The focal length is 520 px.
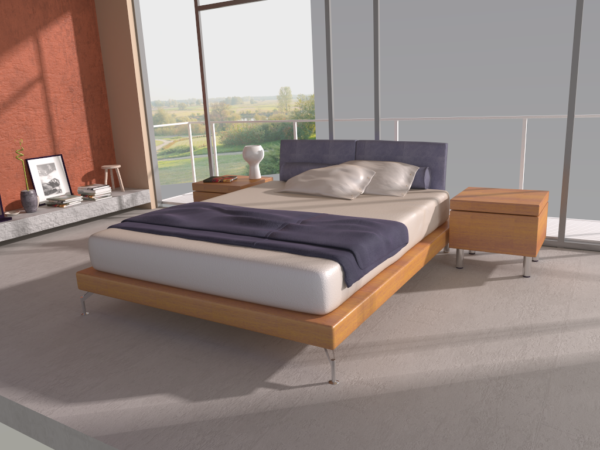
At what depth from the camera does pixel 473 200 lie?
154 inches

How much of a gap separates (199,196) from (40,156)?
7.43ft

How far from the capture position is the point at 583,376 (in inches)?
100.0

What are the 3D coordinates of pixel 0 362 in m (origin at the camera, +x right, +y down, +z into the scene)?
(-1.71, 0.78, 2.96)

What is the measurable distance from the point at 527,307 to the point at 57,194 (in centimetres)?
535

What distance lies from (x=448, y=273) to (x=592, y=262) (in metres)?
1.16

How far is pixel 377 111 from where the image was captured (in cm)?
511

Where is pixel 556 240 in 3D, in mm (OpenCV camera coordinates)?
(2232, 135, 4525)

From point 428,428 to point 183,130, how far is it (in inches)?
881

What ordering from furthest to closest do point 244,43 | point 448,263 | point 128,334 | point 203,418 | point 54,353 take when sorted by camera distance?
point 244,43 → point 448,263 → point 128,334 → point 54,353 → point 203,418

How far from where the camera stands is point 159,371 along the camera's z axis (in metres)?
2.78

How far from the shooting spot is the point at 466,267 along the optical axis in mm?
4136

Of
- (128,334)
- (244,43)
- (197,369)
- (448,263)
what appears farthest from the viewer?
(244,43)

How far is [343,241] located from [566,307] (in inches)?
62.2

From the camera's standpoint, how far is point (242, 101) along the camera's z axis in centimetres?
2383

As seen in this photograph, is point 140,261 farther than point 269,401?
Yes

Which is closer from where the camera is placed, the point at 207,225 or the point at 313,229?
the point at 313,229

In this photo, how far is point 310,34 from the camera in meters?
24.2

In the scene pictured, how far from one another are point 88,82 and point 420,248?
16.4ft

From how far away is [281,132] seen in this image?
24.7 metres

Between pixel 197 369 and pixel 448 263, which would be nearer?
pixel 197 369

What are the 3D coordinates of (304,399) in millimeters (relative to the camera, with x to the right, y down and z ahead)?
(24, 827, 2458)

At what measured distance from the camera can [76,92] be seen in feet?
21.2
